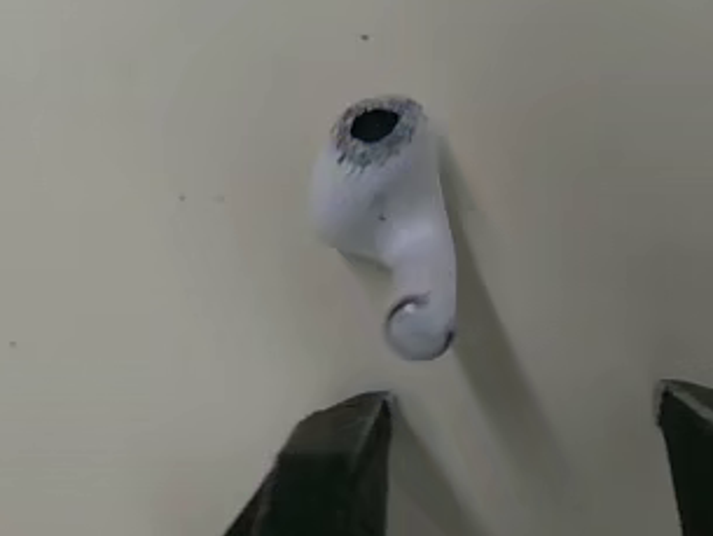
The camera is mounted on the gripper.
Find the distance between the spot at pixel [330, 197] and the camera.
9.1 cm from the camera.
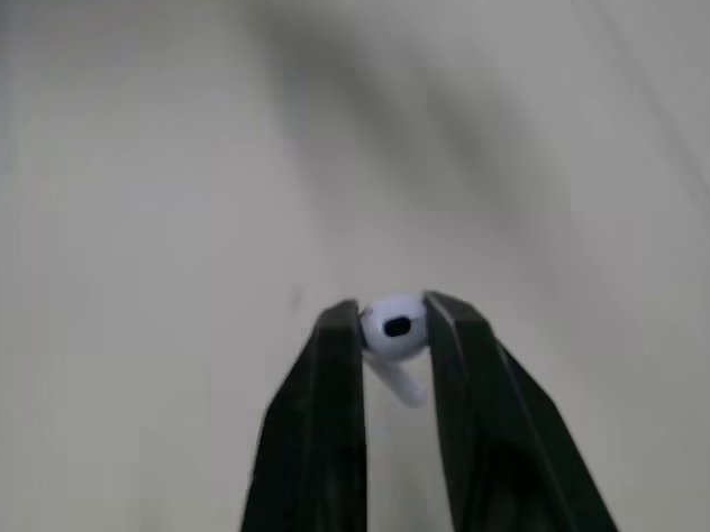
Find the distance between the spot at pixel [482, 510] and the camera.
6.4 cm from the camera.
